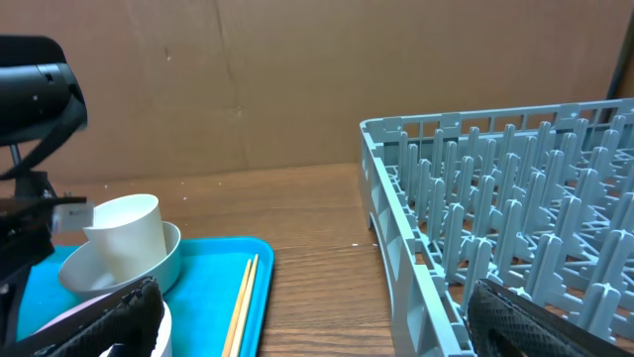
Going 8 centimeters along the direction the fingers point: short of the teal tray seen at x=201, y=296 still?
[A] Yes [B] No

[A] Yes

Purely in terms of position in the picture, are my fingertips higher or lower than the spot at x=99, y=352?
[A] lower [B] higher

[B] higher

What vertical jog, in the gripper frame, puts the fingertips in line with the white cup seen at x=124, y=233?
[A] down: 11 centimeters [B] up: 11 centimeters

[A] down: 11 centimeters

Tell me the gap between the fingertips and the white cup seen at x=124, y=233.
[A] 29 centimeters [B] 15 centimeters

[A] 29 centimeters

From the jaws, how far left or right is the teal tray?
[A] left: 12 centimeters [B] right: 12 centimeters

[A] left: 12 centimeters

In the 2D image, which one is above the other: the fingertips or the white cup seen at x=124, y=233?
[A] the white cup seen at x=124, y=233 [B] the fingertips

[A] the white cup seen at x=124, y=233

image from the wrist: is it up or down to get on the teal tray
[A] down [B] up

[A] down

